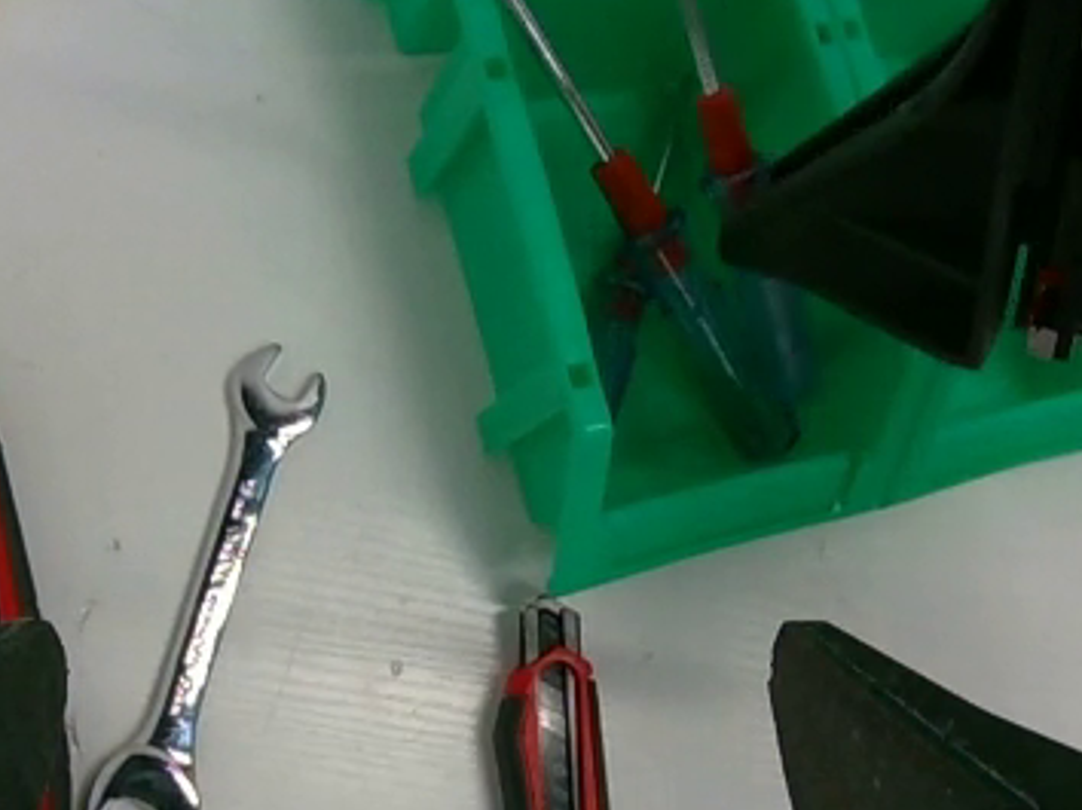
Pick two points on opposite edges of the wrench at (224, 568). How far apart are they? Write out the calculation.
True size ~ 12.6 cm
Edge pixels: (144, 805), (283, 397)
Size in the image = sqrt((283 - 144)**2 + (805 - 397)**2) = 431 px
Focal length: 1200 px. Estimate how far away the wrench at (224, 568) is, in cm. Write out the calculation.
Distance = focal length * true size / size in the image = 1200 * 12.6 / 431 = 35.1 cm
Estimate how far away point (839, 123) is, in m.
0.31
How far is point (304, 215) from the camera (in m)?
0.38
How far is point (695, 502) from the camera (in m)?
0.36
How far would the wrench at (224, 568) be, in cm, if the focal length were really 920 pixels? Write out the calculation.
Distance = focal length * true size / size in the image = 920 * 12.6 / 431 = 26.9 cm
